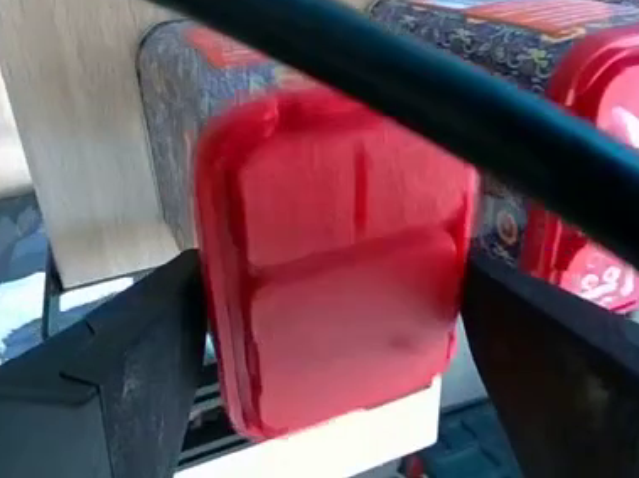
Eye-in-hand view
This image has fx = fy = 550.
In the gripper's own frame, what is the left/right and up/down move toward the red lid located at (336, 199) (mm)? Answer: left by 2 millimeters and up by 22 millimeters
